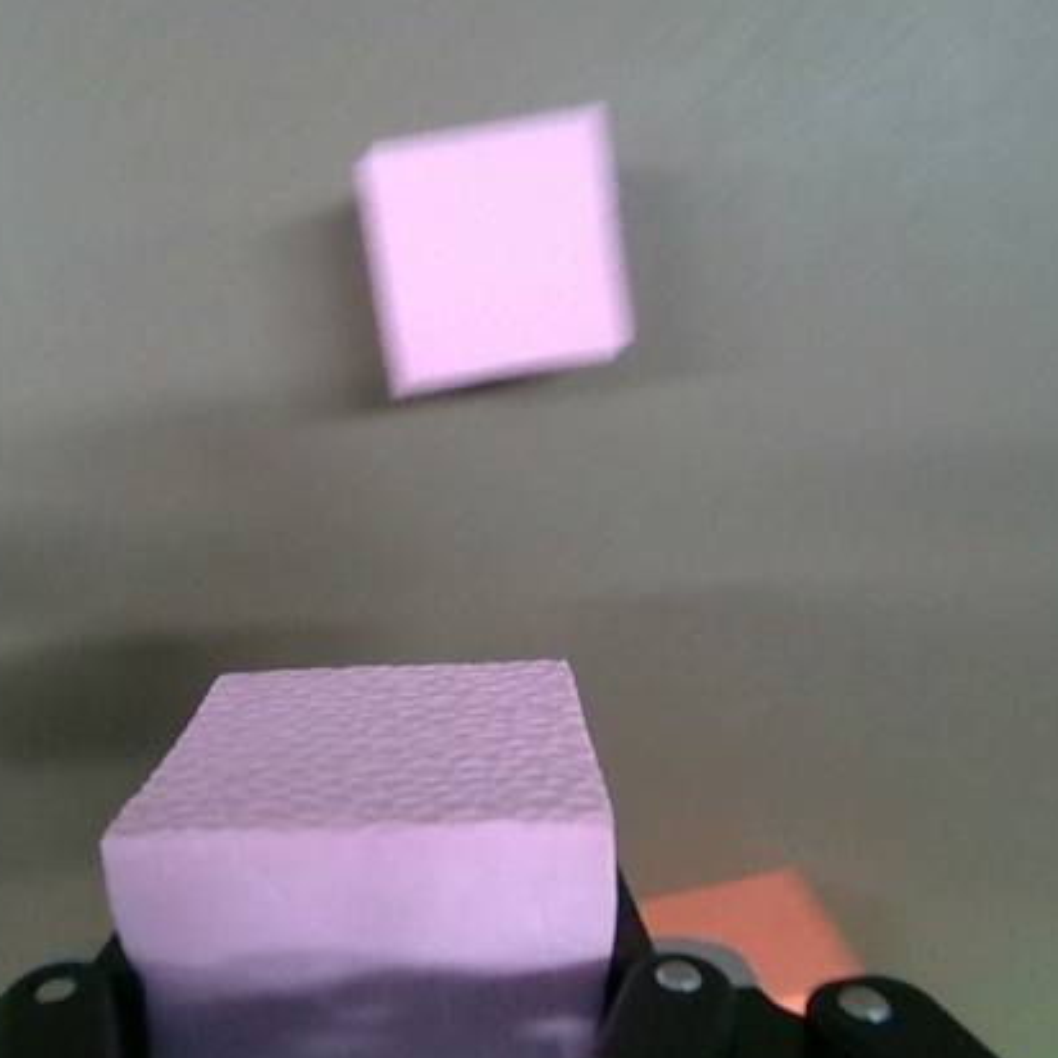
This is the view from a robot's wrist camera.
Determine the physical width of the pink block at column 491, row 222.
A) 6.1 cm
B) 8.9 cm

A) 6.1 cm

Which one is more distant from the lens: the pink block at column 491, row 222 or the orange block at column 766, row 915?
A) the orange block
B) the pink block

A) the orange block

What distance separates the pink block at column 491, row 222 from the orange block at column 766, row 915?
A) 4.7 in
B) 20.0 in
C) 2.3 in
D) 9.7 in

D) 9.7 in

